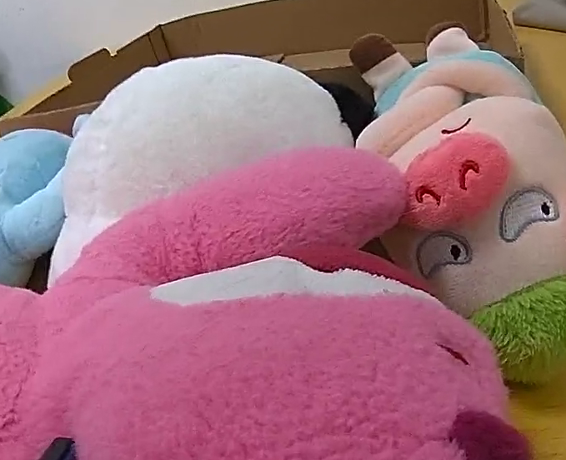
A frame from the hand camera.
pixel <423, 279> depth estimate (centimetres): 18.4
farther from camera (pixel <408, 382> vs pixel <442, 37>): pixel <442, 37>
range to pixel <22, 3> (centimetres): 111.6
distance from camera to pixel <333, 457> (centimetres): 8.4
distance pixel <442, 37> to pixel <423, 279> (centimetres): 15.4
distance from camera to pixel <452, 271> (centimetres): 17.5
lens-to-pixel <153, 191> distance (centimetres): 21.8
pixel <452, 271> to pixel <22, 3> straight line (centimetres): 134.1
